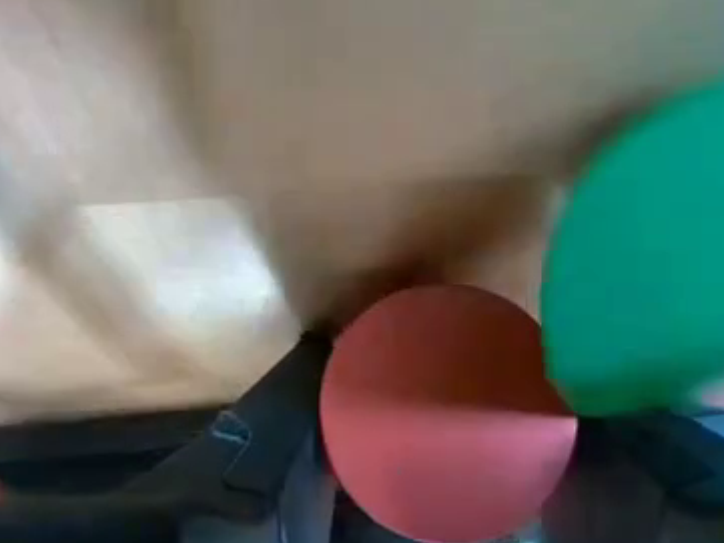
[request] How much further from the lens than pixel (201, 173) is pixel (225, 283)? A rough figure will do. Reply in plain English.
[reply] 26 mm behind.
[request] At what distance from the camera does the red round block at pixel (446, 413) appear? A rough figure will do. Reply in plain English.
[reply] Maybe 80 mm.
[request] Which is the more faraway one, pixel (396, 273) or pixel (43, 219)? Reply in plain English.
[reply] It's pixel (396, 273).
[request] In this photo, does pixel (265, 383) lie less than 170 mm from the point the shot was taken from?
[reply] Yes
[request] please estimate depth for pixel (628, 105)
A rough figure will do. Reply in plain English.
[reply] Roughly 65 mm from the viewpoint.
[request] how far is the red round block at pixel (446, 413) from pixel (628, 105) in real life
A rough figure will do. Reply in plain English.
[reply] It's about 41 mm.
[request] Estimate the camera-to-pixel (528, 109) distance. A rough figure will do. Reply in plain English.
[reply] Approximately 64 mm.
